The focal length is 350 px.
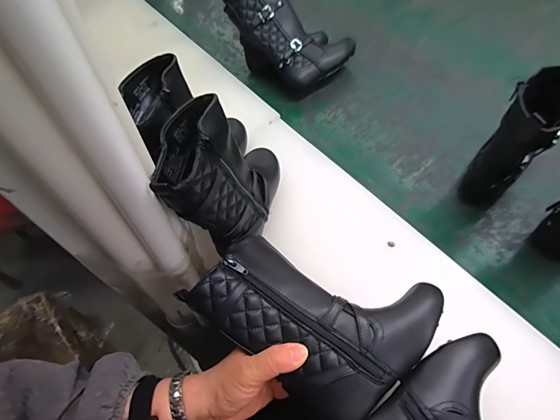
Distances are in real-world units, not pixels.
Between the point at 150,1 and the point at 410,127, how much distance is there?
94.5 cm

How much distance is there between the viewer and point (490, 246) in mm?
489

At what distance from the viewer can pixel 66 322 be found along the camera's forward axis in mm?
1043

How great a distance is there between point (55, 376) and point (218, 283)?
7.31 inches

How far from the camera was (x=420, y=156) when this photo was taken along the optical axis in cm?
58.6

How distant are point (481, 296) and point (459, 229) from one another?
106 millimetres

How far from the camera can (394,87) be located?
0.70 m

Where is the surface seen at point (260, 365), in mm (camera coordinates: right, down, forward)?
(-17, 134, 305)

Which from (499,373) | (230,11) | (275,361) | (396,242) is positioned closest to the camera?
(275,361)

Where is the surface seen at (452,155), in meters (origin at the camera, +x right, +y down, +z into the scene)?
(0.283, -0.090, 0.586)

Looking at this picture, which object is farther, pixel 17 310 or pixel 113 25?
pixel 17 310

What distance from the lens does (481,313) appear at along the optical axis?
424mm

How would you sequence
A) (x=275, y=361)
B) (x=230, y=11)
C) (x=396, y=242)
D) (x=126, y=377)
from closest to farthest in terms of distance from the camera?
1. (x=275, y=361)
2. (x=126, y=377)
3. (x=396, y=242)
4. (x=230, y=11)

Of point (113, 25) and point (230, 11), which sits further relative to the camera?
point (113, 25)

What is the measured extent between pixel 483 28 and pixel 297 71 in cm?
44.3

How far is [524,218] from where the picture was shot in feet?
1.67

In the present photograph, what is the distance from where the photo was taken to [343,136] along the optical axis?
2.049 ft

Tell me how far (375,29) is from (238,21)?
32.9 centimetres

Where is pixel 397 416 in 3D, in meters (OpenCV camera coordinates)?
(0.095, 0.168, 0.289)

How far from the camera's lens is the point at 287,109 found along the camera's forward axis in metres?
0.67

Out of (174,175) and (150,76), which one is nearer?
(174,175)

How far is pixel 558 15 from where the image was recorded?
78.6 cm

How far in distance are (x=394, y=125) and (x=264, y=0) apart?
0.32 meters
